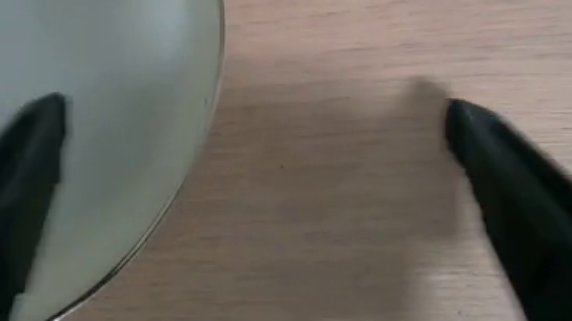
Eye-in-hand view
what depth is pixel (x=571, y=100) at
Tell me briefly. In camera coordinates, pixel (x=571, y=100) has a depth of 13.0 cm.
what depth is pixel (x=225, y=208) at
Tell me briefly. In camera coordinates, pixel (x=225, y=208) has a depth of 12.5 cm.
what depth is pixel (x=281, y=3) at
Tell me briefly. In camera coordinates, pixel (x=281, y=3) has a depth of 13.5 cm.
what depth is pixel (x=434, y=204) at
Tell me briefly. In camera coordinates, pixel (x=434, y=204) has a depth of 12.5 cm.
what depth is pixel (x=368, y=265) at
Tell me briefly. In camera coordinates, pixel (x=368, y=265) has a depth of 12.3 cm.
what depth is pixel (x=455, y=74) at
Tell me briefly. In camera coordinates, pixel (x=455, y=74) has a depth of 13.1 cm.
